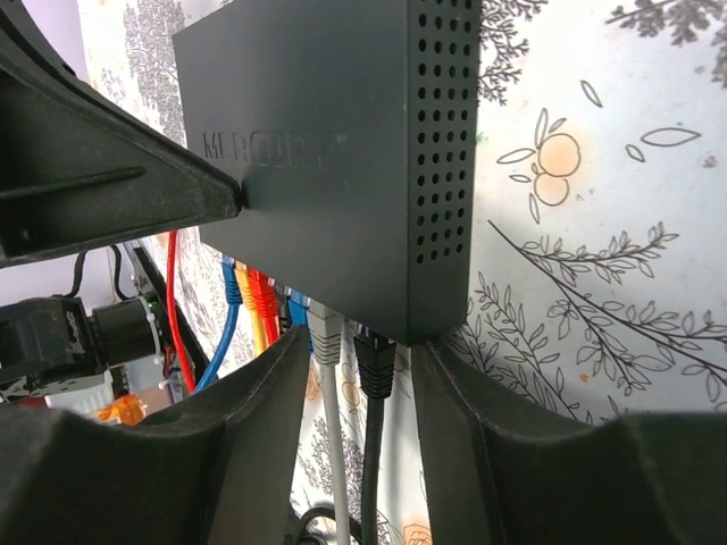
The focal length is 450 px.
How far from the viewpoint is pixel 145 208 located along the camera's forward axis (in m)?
0.17

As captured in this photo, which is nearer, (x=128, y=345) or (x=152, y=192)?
(x=152, y=192)

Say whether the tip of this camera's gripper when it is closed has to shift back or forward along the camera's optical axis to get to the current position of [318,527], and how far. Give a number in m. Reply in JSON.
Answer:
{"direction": "forward", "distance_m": 0.113}

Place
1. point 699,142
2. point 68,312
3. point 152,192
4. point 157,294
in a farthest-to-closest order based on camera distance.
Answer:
1. point 157,294
2. point 68,312
3. point 152,192
4. point 699,142

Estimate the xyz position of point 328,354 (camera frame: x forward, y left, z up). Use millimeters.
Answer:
(174, 14, -30)

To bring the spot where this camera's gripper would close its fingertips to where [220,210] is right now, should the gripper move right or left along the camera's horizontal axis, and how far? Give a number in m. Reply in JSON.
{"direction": "left", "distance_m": 0.054}

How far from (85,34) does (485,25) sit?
532 mm

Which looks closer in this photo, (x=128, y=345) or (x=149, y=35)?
(x=149, y=35)

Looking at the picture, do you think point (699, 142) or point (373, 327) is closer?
point (699, 142)

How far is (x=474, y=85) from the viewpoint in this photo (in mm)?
111

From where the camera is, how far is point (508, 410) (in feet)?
0.26

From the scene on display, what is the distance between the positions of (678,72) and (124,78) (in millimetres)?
432

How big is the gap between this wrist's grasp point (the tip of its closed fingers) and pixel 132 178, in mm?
101

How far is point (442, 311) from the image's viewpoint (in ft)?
0.41

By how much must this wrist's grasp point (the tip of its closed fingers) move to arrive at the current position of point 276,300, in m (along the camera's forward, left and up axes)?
(0.069, 0.041, 0.008)

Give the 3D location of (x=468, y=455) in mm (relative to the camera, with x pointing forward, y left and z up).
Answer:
(66, -16, -27)

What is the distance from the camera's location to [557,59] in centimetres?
9.7

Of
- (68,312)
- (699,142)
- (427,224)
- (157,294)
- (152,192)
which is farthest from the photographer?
(157,294)

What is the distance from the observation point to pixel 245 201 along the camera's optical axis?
0.582 feet

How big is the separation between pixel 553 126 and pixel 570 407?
0.227 feet

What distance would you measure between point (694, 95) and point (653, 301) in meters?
0.04

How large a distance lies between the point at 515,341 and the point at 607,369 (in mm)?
25

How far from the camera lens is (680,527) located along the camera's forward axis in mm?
29

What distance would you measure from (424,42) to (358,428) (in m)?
0.16

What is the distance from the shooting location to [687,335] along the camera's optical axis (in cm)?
8.9

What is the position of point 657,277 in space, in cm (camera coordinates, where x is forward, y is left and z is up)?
(9.1, -6.0, 0.0)

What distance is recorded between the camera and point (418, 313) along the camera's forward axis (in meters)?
0.12
